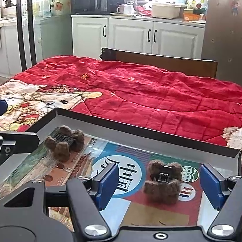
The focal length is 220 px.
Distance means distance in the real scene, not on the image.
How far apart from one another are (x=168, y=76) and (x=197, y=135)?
0.257m

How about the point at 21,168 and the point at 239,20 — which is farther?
the point at 239,20

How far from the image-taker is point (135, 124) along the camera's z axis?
0.406 metres

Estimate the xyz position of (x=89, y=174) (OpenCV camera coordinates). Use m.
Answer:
(-0.045, 0.073, 0.295)

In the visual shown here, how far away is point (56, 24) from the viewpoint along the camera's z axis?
6.823 feet

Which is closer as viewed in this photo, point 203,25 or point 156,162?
point 156,162

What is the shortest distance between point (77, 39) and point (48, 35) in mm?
319

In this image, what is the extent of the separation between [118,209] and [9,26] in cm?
274.6

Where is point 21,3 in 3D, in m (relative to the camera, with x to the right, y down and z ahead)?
(-0.929, -1.006, 1.562)

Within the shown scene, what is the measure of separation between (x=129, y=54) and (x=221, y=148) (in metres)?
0.628

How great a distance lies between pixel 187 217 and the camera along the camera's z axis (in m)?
0.227

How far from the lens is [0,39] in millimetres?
2437

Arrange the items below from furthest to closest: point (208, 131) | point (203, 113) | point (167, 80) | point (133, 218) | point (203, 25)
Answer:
point (203, 25), point (167, 80), point (203, 113), point (208, 131), point (133, 218)

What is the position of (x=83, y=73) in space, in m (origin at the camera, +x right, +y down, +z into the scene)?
(-0.110, -0.134, 0.608)

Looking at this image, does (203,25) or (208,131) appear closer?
(208,131)

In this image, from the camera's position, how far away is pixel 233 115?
0.421m

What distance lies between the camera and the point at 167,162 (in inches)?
11.97

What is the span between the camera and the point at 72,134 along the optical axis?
32.4 cm

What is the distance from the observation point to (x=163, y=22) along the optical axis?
1.650 metres

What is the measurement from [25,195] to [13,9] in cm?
369.9

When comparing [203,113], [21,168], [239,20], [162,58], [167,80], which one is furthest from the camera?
[239,20]

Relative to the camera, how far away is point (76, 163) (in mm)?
312

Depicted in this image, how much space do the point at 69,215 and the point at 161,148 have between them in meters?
0.167
